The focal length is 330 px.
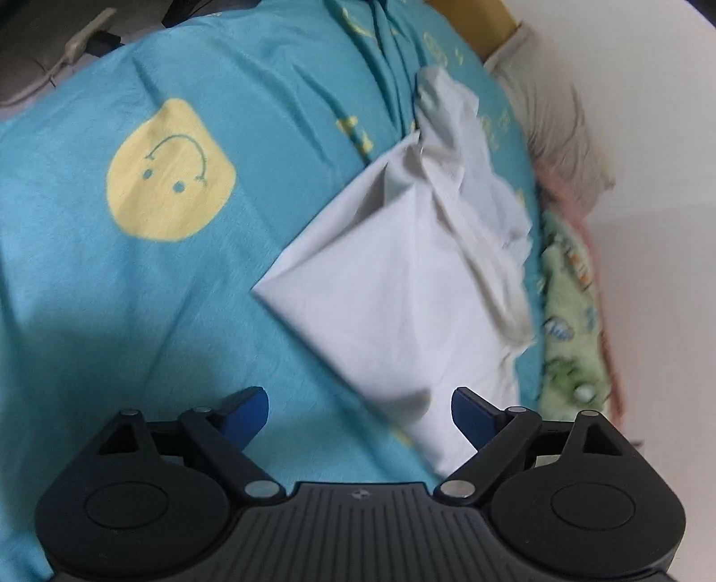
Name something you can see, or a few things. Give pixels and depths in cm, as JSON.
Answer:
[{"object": "grey pillow", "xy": [555, 121], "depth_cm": 76.9}, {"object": "teal bedsheet", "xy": [134, 290], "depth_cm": 11.7}]

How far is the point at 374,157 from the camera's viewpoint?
0.249 meters

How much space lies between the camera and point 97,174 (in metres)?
0.108

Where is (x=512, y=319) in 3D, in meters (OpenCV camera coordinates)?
(0.160, 0.007, 0.327)

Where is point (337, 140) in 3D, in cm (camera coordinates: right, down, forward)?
(-1.8, -12.9, 22.7)

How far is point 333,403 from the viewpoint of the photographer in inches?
7.19

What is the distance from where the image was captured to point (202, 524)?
0.152 feet

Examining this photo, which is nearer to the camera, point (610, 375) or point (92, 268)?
point (92, 268)

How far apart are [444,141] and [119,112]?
0.301 meters

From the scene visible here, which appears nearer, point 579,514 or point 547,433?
point 579,514

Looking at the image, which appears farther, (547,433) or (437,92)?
(437,92)

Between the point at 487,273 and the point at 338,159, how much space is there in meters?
0.164

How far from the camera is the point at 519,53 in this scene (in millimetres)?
668

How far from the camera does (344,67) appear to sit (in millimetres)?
249

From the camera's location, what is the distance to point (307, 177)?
19.8cm

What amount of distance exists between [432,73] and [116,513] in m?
0.452

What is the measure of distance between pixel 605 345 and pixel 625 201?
81.8cm

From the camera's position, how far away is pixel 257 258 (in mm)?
160
